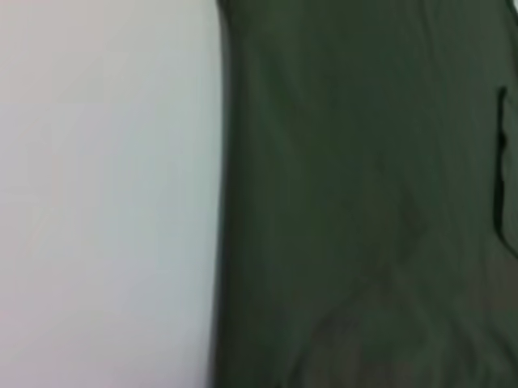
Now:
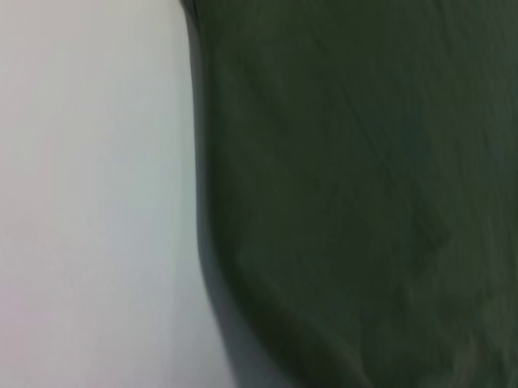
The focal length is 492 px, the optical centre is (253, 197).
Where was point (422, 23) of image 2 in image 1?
[412, 42]
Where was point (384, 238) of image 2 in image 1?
[373, 220]
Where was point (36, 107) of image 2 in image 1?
[97, 62]
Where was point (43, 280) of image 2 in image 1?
[97, 206]
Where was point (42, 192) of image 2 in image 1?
[99, 134]
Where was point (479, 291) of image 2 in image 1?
[452, 280]
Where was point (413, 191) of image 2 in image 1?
[399, 184]
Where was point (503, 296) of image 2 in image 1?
[472, 288]
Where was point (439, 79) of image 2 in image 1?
[424, 92]
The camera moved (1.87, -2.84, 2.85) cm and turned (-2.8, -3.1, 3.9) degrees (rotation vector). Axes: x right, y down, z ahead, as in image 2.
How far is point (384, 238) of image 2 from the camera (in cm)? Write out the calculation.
In image 1: (373, 220)
Lens distortion: small
Corrected for the turn = (373, 220) rotated by (2.8, 3.1, -3.9) degrees = (402, 187)
Parallax in y = 187 - 238 = -51 px
Pixels from centre = 187 - 197 = -10 px
Depth = (focal length * move down - pixels from centre * move ahead) / parallax = (492 * (-2.84) - (-10) * 2.85) / (-51) = (-1397.28 - (-28.5)) / (-51) = -1368.78 / (-51) = 26.8 cm
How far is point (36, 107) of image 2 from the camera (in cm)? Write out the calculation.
In image 1: (97, 62)
Lens distortion: small
Corrected for the turn = (97, 62) rotated by (2.8, 3.1, -3.9) degrees = (114, 48)
Parallax in x = 114 - 36 = 78 px
Pixels from centre = 114 - 253 = -139 px
Depth = (focal length * move right - pixels from centre * move ahead) / parallax = (492 * 1.87 - (-139) * 2.85) / 78 = (920.04 - (-396.15)) / 78 = 1316.19 / 78 = 16.9 cm
